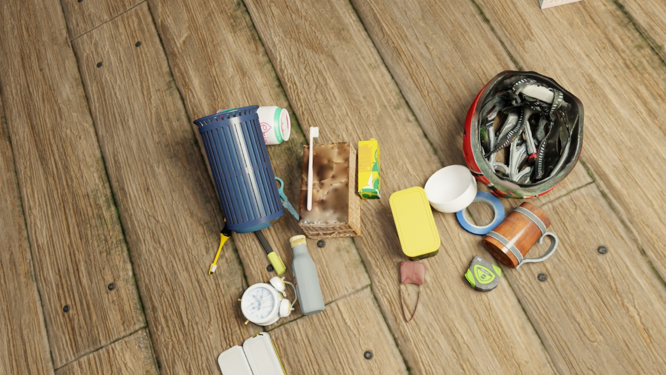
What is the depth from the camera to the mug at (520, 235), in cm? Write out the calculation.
Edges: (500, 262), (548, 217)
Physical size across the line of sight: about 12.7 cm
Size in pixels = sqrt((548 - 500)^2 + (262 - 217)^2) = 66 px
Focal length: about 480 px
Depth = focal length * physical size / size in pixels = 480 * 12.7 / 66 = 92.4 cm
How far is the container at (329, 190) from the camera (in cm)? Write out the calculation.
Edges: (330, 143), (329, 238)
Physical size across the line of sight: about 20.2 cm
Size in pixels = sqrt((330 - 329)^2 + (238 - 143)^2) = 95 px
Depth = focal length * physical size / size in pixels = 480 * 20.2 / 95 = 102.1 cm
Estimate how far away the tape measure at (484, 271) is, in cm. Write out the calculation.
Edges: (468, 267), (498, 284)
Physical size across the line of sight: about 6.7 cm
Size in pixels = sqrt((498 - 468)^2 + (284 - 267)^2) = 34 px
Depth = focal length * physical size / size in pixels = 480 * 6.7 / 34 = 94.6 cm
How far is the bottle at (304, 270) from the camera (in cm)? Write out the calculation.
Edges: (296, 235), (313, 313)
Physical size across the line of sight: about 16.8 cm
Size in pixels = sqrt((313 - 296)^2 + (313 - 235)^2) = 80 px
Depth = focal length * physical size / size in pixels = 480 * 16.8 / 80 = 100.8 cm
